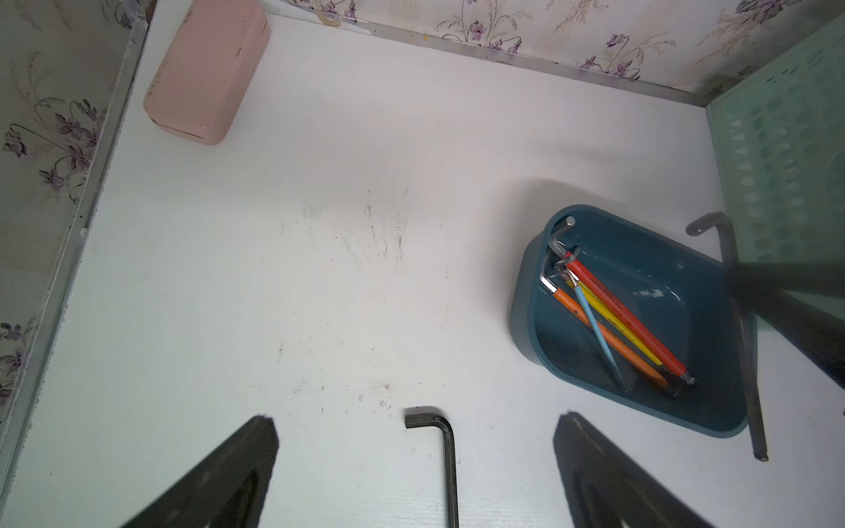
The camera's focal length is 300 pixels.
Operator: Locate a pink case and estimate the distance from the camera (centimeters).
Robot: column 206, row 68, 30.5 cm
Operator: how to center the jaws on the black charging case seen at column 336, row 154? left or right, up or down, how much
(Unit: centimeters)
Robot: No black charging case visible
